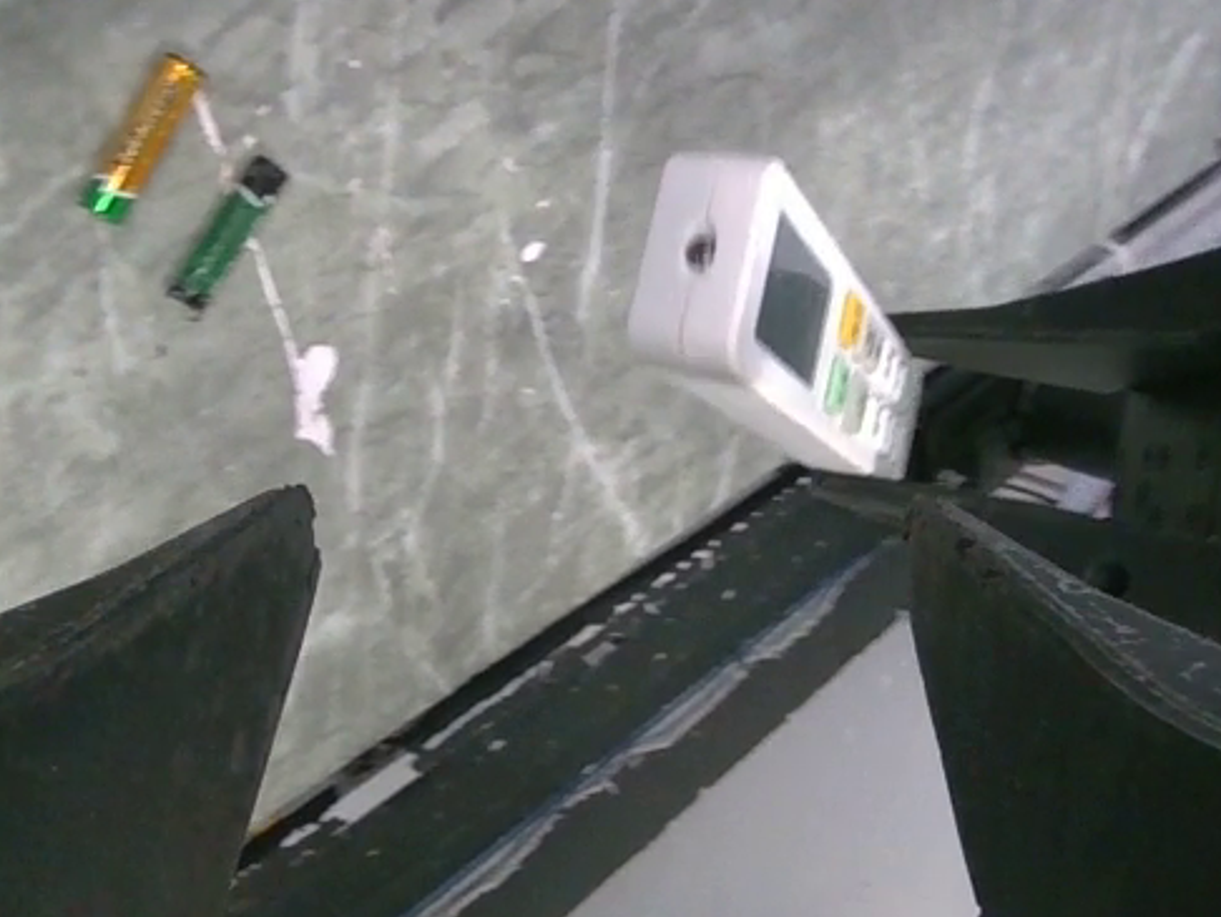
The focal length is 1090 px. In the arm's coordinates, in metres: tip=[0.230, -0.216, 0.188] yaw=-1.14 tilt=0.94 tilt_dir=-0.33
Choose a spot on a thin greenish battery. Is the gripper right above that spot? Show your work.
Thin greenish battery: at (217, 247)
Going straight down, the gripper lands at: (145, 324)
Offset right in the image ≈ 0.016 m
Offset up in the image ≈ 0.019 m
Image right, in the arm's axes = (cos(yaw), sin(yaw)) = (cos(-1.14), sin(-1.14)) = (0.418, -0.909)
Image up, in the arm's axes = (-sin(yaw), cos(yaw)) = (0.909, 0.418)
Move = offset right × image right + offset up × image up = 0.016 × (0.418, -0.909) + 0.019 × (0.909, 0.418) = (0.024, -0.007) m
Target = tip + move = (0.230, -0.216) + (0.024, -0.007) = (0.254, -0.223) m
Distance to move = √(0.024² + (-0.007)²) = 0.025 m
Lined up (within 0.02 m)? 0.025 ≥ 0.02, so no
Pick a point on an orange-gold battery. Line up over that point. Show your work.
Orange-gold battery: at (174, 81)
Going straight down, the gripper lands at: (145, 324)
Offset right in the image ≈ 0.008 m
Offset up in the image ≈ 0.059 m
Image right, in the arm's axes = (cos(yaw), sin(yaw)) = (cos(-1.14), sin(-1.14)) = (0.418, -0.909)
Image up, in the arm's axes = (-sin(yaw), cos(yaw)) = (0.909, 0.418)
Move = offset right × image right + offset up × image up = 0.008 × (0.418, -0.909) + 0.059 × (0.909, 0.418) = (0.057, 0.017) m
Target = tip + move = (0.230, -0.216) + (0.057, 0.017) = (0.287, -0.199) m
Distance to move = √(0.057² + 0.017²) = 0.059 m
Lined up before the move (within 0.02 m)? 0.059 ≥ 0.02, so no
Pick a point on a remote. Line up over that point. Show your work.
Remote: at (757, 320)
Going straight down, the gripper lands at: (145, 324)
Offset right in the image ≈ 0.038 m
Offset up in the image ≈ 0.021 m
Image right, in the arm's axes = (cos(yaw), sin(yaw)) = (cos(-1.14), sin(-1.14)) = (0.418, -0.909)
Image up, in the arm's axes = (-sin(yaw), cos(yaw)) = (0.909, 0.418)
Move = offset right × image right + offset up × image up = 0.038 × (0.418, -0.909) + 0.021 × (0.909, 0.418) = (0.035, -0.026) m
Target = tip + move = (0.230, -0.216) + (0.035, -0.026) = (0.265, -0.242) m
Distance to move = √(0.035² + (-0.026)²) = 0.044 m
Lined up before the move (within 0.02 m)? 0.044 ≥ 0.02, so no
